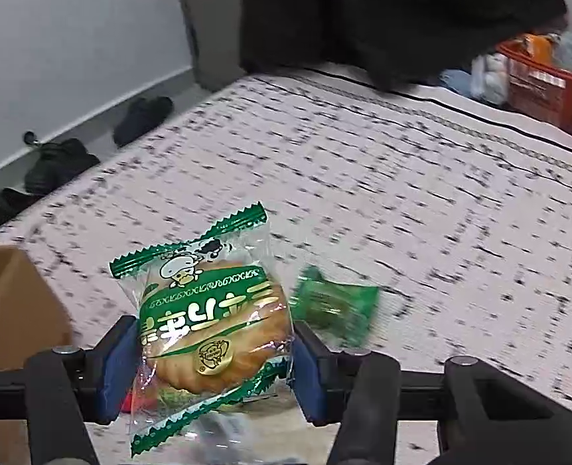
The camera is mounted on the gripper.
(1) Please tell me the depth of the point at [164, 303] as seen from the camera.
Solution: Around 5.4 inches.
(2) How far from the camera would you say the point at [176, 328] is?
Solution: It's roughly 5.2 inches from the lens.
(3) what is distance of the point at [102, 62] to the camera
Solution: Maybe 55.7 inches.
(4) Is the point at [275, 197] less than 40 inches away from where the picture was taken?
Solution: yes
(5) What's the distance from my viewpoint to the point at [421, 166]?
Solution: It's roughly 18.6 inches from the lens.
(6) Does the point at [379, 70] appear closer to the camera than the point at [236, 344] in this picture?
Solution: no
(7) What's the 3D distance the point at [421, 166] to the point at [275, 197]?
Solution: Roughly 5.8 inches in a straight line.
